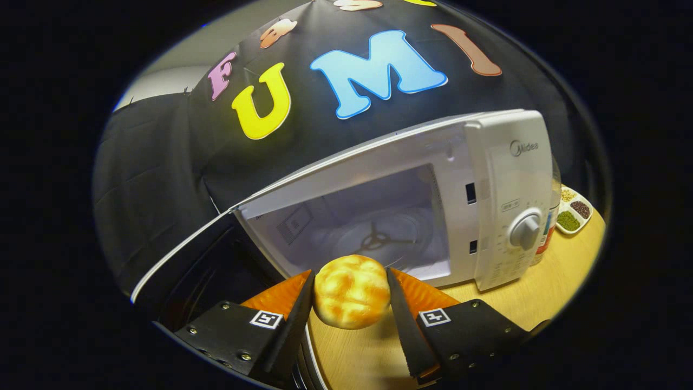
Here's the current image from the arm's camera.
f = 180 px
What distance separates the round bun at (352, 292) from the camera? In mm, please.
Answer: 107mm.
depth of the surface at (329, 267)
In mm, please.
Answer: 131mm.
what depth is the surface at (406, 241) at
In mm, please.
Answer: 303mm.
